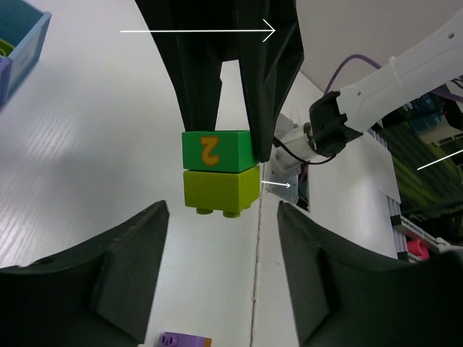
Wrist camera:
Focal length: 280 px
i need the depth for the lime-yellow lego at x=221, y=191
14.3 cm
